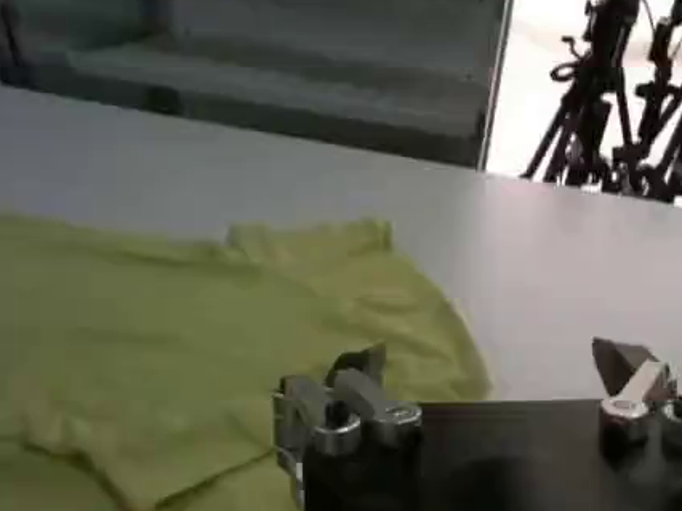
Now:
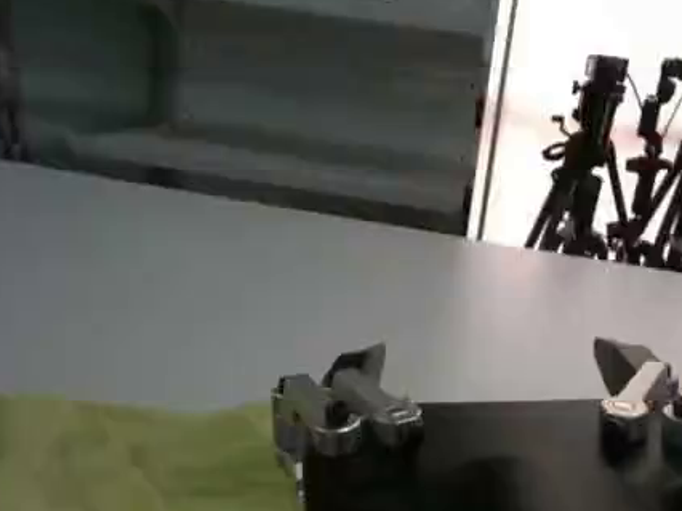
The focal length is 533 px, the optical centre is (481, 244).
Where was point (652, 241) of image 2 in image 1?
[654, 164]
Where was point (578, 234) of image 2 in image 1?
[585, 158]
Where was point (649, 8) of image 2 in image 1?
out of view
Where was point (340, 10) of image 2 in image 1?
out of view
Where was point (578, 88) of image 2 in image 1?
[591, 9]
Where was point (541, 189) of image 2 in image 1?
[549, 110]
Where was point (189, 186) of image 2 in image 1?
[192, 103]
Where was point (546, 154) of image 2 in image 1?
[554, 75]
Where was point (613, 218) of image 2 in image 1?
[619, 142]
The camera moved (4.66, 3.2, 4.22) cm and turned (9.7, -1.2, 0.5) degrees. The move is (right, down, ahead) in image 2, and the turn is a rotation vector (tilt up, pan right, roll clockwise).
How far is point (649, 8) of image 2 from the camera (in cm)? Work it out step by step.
In image 1: out of view, so can't triangulate
Depth ≈ 147.7 cm
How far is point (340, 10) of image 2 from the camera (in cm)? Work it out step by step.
In image 1: out of view, so can't triangulate
Depth ≈ 102.9 cm
